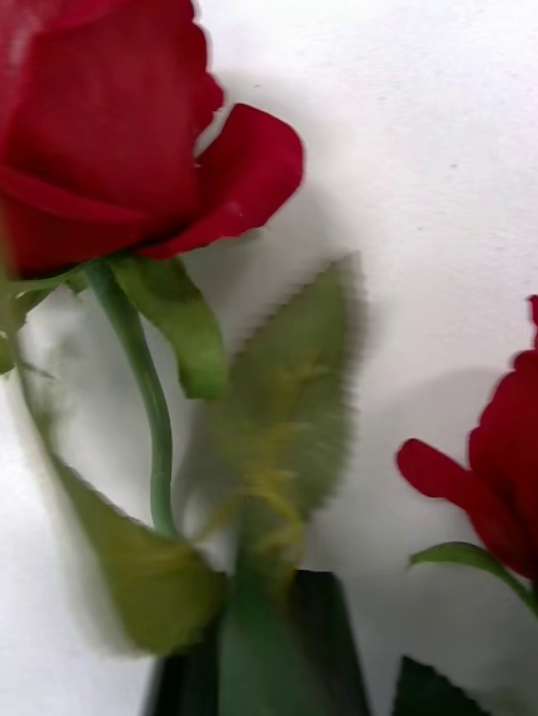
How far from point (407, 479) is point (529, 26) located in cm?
11.3

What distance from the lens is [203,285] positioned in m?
0.12

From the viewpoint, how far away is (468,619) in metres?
0.10

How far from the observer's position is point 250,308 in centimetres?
11.4

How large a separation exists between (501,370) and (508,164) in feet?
0.16

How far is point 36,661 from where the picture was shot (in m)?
0.11

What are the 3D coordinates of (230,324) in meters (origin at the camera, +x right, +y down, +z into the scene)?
(-0.009, -0.008, 0.114)

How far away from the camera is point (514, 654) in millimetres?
102

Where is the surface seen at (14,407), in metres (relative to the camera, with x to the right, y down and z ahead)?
(-0.060, 0.012, 0.114)

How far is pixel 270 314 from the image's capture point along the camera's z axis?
11.3cm

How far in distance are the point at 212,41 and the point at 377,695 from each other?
158 mm

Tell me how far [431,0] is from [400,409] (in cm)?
10.3

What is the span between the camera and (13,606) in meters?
0.11

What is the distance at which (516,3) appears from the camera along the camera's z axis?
118 mm

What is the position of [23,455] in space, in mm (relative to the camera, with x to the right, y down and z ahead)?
(-58, 23, 116)

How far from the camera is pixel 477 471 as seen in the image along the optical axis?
105mm

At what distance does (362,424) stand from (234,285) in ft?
0.14

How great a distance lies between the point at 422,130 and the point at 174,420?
9.1cm
